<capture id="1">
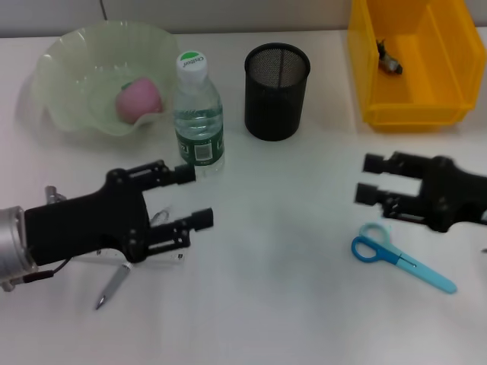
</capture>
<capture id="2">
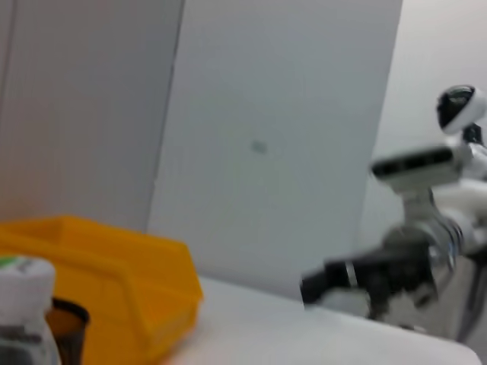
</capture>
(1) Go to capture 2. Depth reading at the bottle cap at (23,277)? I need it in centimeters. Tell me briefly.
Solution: Approximately 20.2 centimetres.
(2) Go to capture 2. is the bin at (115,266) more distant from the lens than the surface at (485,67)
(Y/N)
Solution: N
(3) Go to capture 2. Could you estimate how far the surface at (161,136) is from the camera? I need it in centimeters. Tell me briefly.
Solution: It's roughly 91.4 centimetres from the lens.
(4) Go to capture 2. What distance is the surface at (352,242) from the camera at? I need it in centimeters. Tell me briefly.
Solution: Maybe 83.1 centimetres.
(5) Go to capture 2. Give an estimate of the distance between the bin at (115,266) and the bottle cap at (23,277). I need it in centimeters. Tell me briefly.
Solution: They're about 24.7 centimetres apart.
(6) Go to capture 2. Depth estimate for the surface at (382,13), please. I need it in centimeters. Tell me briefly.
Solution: Its depth is about 80.2 centimetres.
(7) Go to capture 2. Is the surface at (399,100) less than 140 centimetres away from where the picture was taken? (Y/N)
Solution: N
